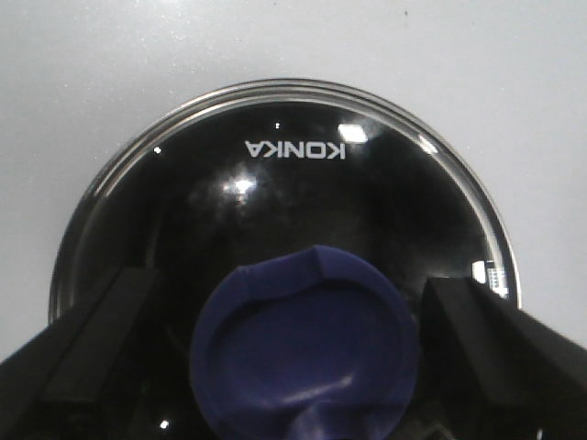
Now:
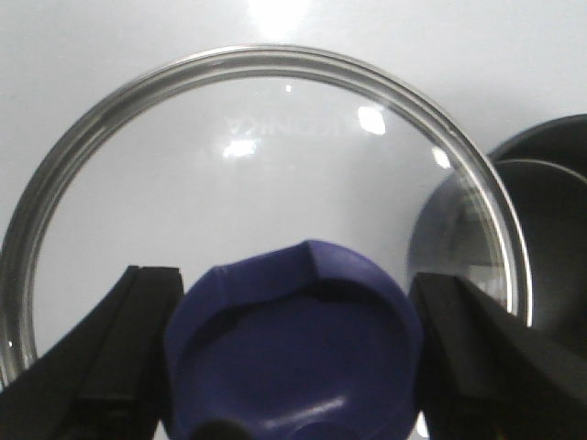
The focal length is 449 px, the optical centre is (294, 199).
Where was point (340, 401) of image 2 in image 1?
moved
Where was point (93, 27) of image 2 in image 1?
out of view
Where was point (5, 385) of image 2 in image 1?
out of view
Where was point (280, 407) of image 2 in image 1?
moved
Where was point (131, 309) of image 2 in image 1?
on the gripper
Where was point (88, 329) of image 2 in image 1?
on the gripper
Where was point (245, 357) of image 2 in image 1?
moved
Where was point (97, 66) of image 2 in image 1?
out of view
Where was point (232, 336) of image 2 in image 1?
on the gripper
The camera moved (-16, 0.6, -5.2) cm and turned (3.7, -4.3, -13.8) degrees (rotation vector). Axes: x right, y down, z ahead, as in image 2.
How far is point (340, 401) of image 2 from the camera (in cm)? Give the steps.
Same point in image 1: it moved, so can't triangulate
Depth by eye ≈ 9.1 cm
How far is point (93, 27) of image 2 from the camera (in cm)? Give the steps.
Same point in image 1: out of view, so can't triangulate
Depth by eye ≈ 32.1 cm
